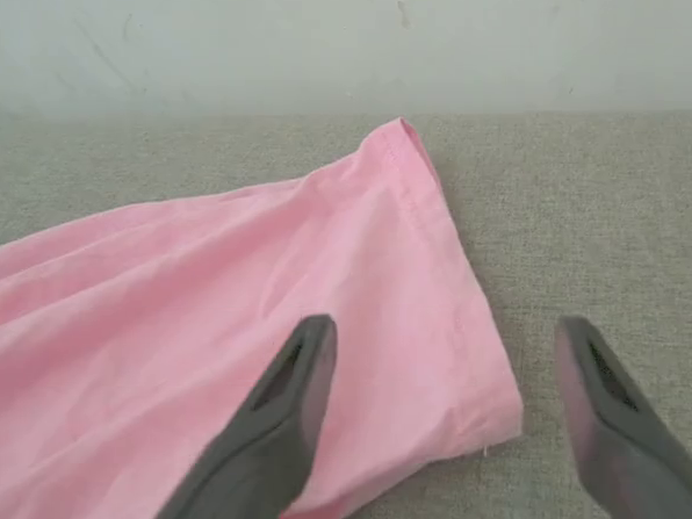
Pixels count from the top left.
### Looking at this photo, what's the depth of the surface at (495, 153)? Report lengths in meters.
0.278 m.

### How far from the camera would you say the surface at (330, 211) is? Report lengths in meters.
0.250 m.

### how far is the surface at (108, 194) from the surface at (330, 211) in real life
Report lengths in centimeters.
13.2 cm.

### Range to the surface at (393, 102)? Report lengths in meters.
0.469 m.

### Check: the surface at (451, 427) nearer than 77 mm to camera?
No.

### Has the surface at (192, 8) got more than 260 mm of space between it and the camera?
Yes.

